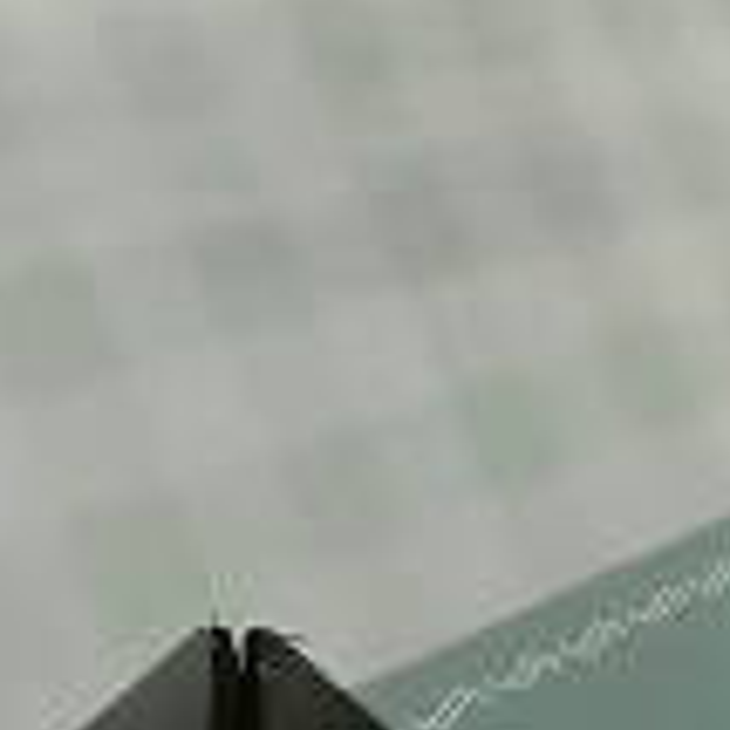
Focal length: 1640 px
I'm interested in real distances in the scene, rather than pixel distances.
The point at (651, 508) and the point at (453, 378) are 89 millimeters apart.
The depth of the point at (651, 508) is 587 millimeters.
The direct distance between the point at (480, 276) and the point at (528, 112) works out to 77 millimeters.
For the point at (23, 426) versus the point at (187, 78), the deeper object is the point at (187, 78).
